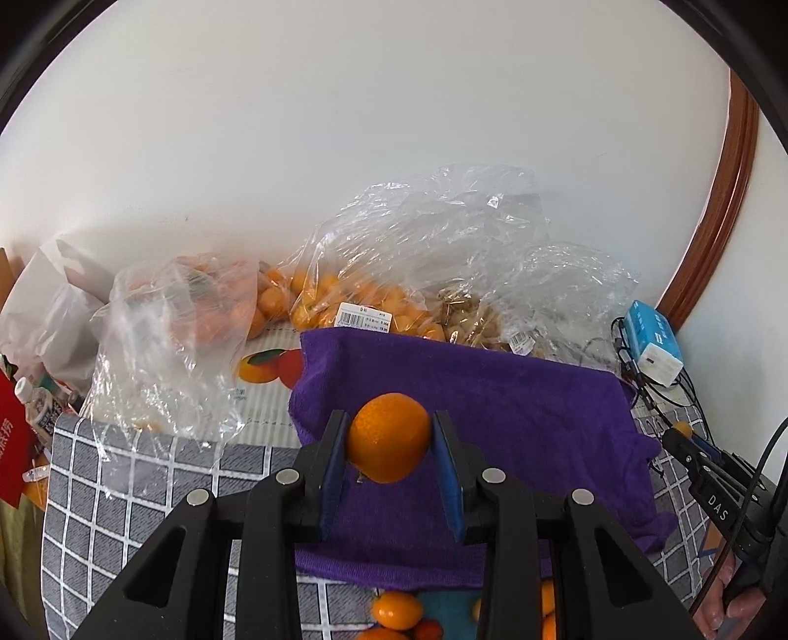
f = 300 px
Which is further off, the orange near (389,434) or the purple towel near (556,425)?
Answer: the purple towel
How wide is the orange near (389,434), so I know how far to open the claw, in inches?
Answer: 1.2in
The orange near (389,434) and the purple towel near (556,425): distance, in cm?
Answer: 24.9cm
